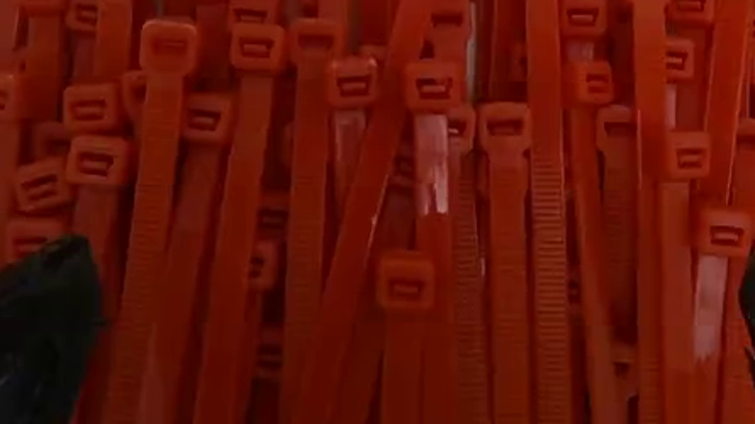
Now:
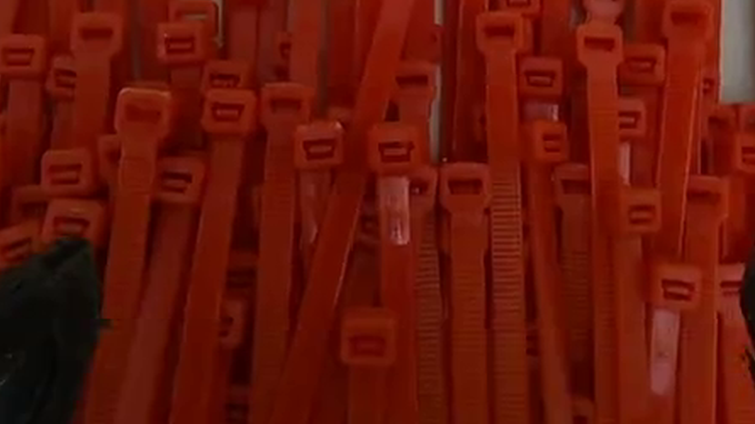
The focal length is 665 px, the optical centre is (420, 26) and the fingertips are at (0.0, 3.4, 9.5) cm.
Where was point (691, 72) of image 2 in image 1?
[742, 12]
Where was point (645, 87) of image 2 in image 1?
[693, 27]
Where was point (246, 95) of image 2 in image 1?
[275, 31]
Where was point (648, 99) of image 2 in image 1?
[697, 40]
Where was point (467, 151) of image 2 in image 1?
[505, 93]
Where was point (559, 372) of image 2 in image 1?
[601, 319]
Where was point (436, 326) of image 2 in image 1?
[474, 271]
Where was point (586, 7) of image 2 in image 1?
out of view
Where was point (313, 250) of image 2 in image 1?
[346, 191]
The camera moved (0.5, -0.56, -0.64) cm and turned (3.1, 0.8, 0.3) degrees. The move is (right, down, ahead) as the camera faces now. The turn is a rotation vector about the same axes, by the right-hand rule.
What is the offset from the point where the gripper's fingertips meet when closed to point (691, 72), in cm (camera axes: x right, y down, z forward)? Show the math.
In image 1: (742, 12)
Lens distortion: small
With the camera's turn undone = (742, 12) rotated by (-3.1, -0.8, -0.3) degrees = (731, 46)
Parallax in x = 731 - 691 = 40 px
Pixels from centre = 731 - 420 = 311 px
Depth = (focal length * move right - pixels from centre * move ahead) / parallax = (665 * 0.5 - 311 * (-0.64)) / 40 = (332.5 - (-199.04)) / 40 = 531.54 / 40 = 13.3 cm
Right of the camera = (x - centre x) * depth / focal length = (691 - 420) * 13.3 / 665 = 5.4 cm
Down from the camera = (y - centre y) * depth / focal length = (72 - 26) * 13.3 / 665 = 0.9 cm
From the fingertips = (right, down, depth) - fingertips = (5.4, 0.9, 13.3) - (0.0, 3.4, 9.5) = (5.4, -2.5, 3.8) cm
Would closing now pinch that exact spot? no
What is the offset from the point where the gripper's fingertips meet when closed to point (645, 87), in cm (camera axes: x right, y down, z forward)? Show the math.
In image 1: (693, 27)
Lens distortion: small
With the camera's turn undone = (693, 27) rotated by (-3.1, -0.8, -0.3) degrees = (683, 62)
Parallax in x = 683 - 645 = 38 px
Pixels from centre = 683 - 420 = 263 px
Depth = (focal length * move right - pixels from centre * move ahead) / parallax = (665 * 0.5 - 263 * (-0.64)) / 38 = (332.5 - (-168.32)) / 38 = 500.82 / 38 = 13.2 cm
Right of the camera = (x - centre x) * depth / focal length = (645 - 420) * 13.2 / 665 = 4.5 cm
Down from the camera = (y - centre y) * depth / focal length = (87 - 26) * 13.2 / 665 = 1.2 cm
From the fingertips = (right, down, depth) - fingertips = (4.5, 1.2, 13.2) - (0.0, 3.4, 9.5) = (4.5, -2.2, 3.7) cm
Would closing now pinch that exact spot? no
